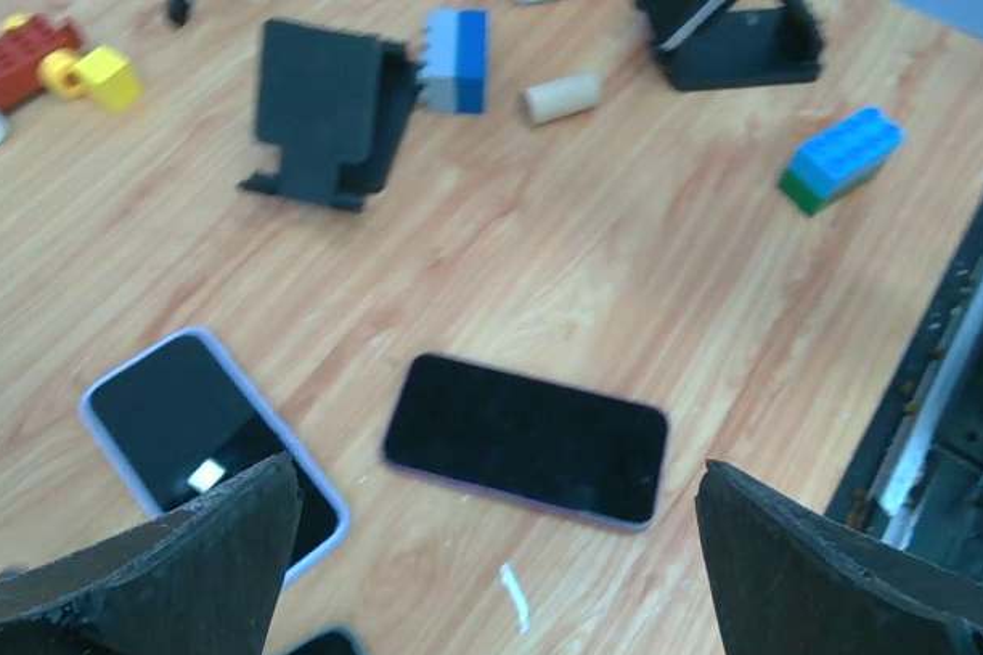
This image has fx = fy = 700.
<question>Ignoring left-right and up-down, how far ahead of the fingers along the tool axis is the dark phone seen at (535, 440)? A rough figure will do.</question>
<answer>13 cm</answer>
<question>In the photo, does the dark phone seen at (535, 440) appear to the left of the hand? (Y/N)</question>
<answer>N</answer>
